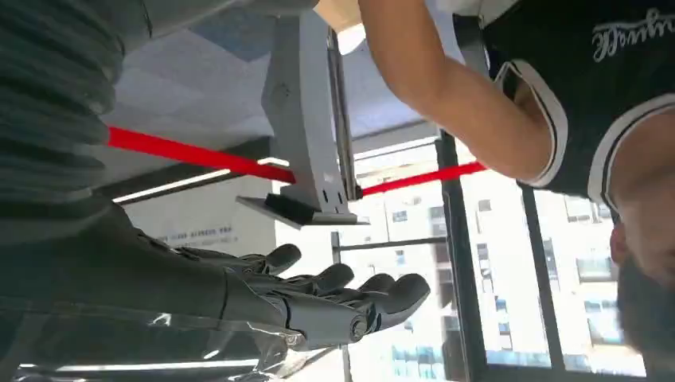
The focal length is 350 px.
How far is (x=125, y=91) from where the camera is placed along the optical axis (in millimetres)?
2246

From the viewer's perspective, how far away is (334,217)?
1179mm

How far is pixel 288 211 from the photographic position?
108.9 centimetres
